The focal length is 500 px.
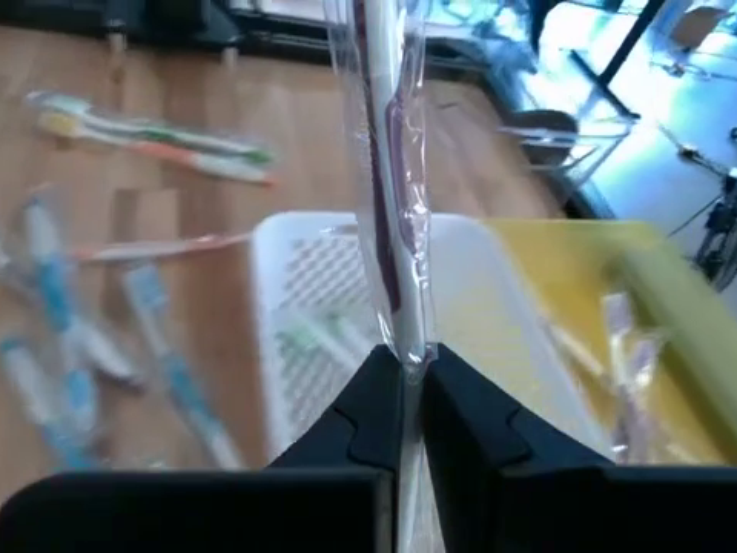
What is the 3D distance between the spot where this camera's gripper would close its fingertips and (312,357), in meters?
0.204

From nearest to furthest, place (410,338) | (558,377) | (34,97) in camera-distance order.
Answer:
(410,338) < (558,377) < (34,97)

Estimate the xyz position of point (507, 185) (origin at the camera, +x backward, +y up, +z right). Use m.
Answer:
(-0.501, 0.092, 0.140)

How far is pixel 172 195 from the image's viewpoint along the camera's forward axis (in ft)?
1.232

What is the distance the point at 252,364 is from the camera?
0.302 metres

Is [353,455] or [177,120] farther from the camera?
[177,120]

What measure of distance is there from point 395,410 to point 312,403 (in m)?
0.225

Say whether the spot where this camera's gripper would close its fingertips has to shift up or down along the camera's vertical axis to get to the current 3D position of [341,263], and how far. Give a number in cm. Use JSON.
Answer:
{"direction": "up", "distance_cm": 2.6}

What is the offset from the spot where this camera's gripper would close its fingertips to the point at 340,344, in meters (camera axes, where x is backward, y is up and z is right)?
(-0.197, -0.024, -0.028)

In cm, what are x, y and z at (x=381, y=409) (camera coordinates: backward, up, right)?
(-7.3, -1.9, 0.2)

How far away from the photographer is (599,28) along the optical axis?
3.533 meters

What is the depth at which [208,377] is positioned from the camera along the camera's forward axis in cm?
29.0

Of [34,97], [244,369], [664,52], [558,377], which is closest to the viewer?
[558,377]

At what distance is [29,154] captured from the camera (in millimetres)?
365

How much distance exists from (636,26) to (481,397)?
3.468m

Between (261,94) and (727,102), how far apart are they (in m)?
3.895

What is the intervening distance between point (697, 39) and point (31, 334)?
15.100 ft

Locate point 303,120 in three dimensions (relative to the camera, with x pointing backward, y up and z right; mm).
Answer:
(-485, 152, -64)

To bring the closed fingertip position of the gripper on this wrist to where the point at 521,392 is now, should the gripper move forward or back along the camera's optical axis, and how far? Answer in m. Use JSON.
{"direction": "forward", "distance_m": 0.167}

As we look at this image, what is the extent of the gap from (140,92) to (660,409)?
50.2 centimetres

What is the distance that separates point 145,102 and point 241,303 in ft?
0.770

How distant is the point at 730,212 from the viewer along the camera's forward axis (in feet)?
5.350

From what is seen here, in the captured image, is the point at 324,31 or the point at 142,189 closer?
the point at 142,189

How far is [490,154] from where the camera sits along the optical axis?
0.531m

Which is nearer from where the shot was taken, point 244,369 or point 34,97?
point 244,369

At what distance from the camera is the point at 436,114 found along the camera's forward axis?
555mm

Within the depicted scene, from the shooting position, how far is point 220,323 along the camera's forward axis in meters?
0.315
